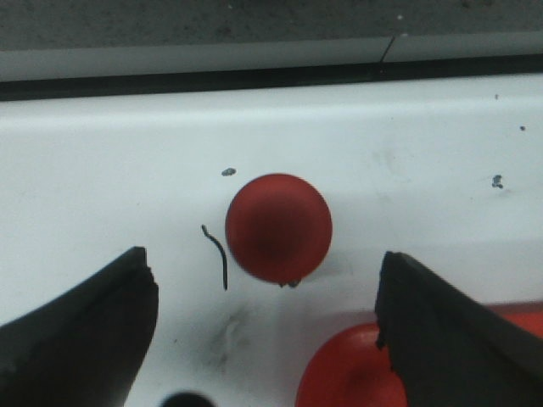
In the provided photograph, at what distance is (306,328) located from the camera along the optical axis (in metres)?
0.205

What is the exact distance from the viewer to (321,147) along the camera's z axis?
0.231 meters

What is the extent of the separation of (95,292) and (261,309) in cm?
13.4

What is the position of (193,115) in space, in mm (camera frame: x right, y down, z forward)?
(-44, -39, 234)

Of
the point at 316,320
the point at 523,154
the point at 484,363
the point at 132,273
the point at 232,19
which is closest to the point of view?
the point at 484,363

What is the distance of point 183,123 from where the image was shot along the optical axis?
23.3cm

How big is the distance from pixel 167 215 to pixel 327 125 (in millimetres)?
101

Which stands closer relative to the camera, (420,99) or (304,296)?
(304,296)

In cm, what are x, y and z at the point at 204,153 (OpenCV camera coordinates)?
(-3.7, -1.7, 22.9)

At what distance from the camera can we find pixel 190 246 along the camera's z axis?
217 mm

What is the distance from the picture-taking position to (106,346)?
0.285ft

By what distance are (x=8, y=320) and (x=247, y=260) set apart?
14.4 cm

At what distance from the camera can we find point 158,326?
0.677ft

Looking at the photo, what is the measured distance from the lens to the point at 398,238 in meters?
0.218

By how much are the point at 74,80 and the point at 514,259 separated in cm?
25.4

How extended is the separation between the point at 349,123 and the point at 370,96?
21 millimetres

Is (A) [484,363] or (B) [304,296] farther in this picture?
(B) [304,296]

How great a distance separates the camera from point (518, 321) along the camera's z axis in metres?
0.177

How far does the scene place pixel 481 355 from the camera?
7.4 cm

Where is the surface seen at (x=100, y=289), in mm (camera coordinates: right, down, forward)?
(-35, 21, 85)

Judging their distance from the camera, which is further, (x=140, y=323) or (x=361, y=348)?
(x=361, y=348)

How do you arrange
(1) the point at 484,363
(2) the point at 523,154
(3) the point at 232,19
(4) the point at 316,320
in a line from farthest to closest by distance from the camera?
(2) the point at 523,154 → (4) the point at 316,320 → (3) the point at 232,19 → (1) the point at 484,363

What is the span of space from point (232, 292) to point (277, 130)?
91mm
